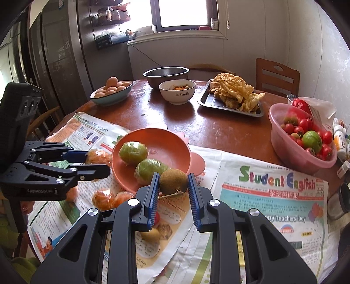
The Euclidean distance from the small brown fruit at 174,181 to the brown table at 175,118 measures 26.4 cm.
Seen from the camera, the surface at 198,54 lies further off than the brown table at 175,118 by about 61.9 cm.
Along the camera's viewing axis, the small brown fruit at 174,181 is 10.8 cm out.
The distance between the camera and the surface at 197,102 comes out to 40.8 cm.
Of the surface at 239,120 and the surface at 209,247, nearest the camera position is the surface at 209,247.
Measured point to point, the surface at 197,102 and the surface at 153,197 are 37.4 cm apart.
